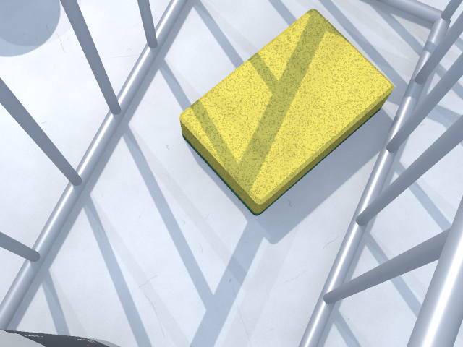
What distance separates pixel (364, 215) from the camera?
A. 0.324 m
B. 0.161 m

A. 0.324 m

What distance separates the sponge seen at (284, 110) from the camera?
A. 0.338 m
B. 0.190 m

A. 0.338 m

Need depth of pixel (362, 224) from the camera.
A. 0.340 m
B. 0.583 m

A. 0.340 m

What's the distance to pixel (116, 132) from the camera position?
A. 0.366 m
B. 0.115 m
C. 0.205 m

A. 0.366 m

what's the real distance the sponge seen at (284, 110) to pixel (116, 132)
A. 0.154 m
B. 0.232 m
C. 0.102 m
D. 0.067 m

C. 0.102 m

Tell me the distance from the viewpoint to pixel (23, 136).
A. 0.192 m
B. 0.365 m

B. 0.365 m

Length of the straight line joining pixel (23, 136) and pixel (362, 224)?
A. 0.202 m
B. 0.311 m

A. 0.202 m

